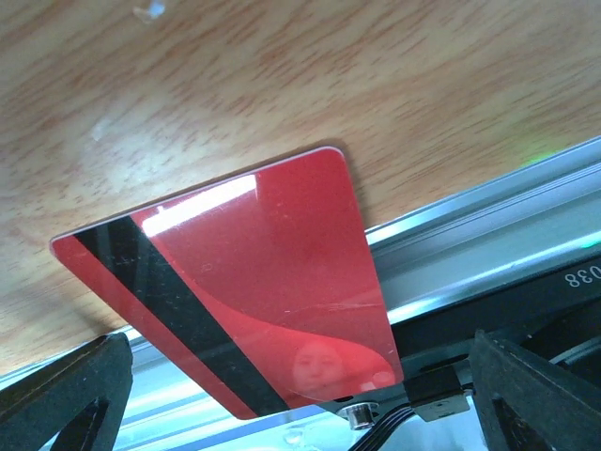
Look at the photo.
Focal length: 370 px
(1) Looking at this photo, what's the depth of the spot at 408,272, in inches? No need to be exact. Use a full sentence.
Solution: The depth of the spot at 408,272 is 4 inches.
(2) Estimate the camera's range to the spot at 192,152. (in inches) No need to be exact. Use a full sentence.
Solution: The spot at 192,152 sits 2 inches from the camera.
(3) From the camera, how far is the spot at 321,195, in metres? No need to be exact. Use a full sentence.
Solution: Seen from the camera, the spot at 321,195 lies at a depth of 0.06 metres.
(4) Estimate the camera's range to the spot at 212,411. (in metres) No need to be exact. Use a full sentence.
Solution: From where the picture was taken, the spot at 212,411 is about 0.14 metres away.
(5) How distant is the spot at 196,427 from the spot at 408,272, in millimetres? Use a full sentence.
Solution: The straight-line distance between the spot at 408,272 and the spot at 196,427 is 114 millimetres.
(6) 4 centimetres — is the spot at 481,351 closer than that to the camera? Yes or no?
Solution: No.
